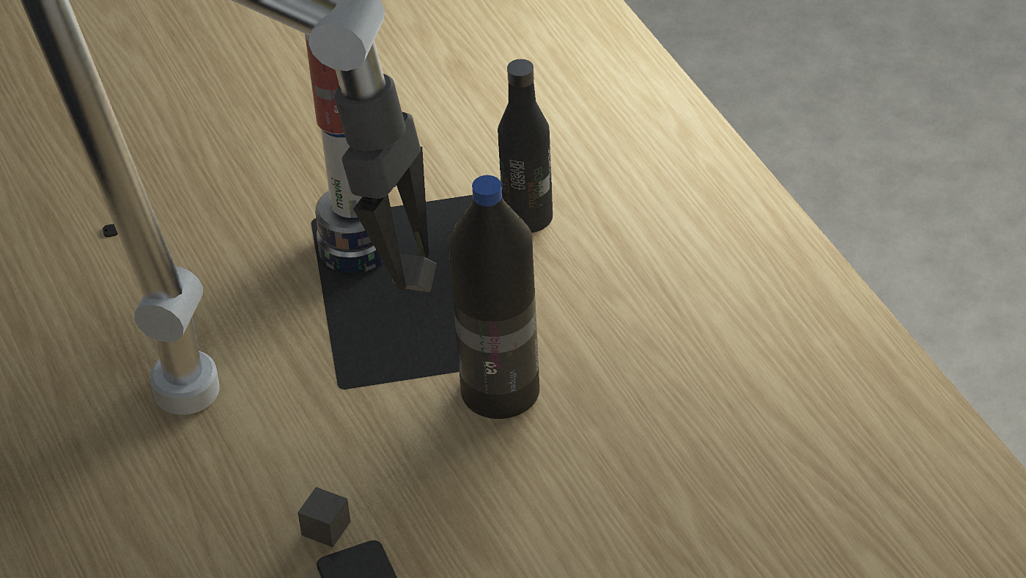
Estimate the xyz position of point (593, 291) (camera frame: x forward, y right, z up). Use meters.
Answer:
(2.798, 0.094, -0.003)

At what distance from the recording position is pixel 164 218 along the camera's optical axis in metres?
2.914

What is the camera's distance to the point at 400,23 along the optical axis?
3.157 meters

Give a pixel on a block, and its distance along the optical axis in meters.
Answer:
[418, 272], 2.456 meters

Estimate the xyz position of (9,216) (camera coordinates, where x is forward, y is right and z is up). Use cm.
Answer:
(292.9, -61.0, 8.7)

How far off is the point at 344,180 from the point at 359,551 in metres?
0.455

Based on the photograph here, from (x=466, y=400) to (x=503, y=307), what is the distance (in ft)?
0.565

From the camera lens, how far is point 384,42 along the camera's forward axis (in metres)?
3.132

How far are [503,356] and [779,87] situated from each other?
200.2 centimetres

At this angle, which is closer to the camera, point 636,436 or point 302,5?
point 302,5

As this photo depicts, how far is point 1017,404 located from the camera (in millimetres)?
3909

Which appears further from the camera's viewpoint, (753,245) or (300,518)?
(753,245)

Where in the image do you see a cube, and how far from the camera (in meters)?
[324, 516], 2.529 meters

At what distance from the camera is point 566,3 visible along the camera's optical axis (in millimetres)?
3172

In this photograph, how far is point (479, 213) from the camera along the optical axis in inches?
97.81

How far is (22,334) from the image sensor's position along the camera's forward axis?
2788mm

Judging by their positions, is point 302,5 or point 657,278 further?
point 657,278

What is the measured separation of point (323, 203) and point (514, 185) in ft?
0.735

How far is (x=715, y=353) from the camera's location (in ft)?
8.928
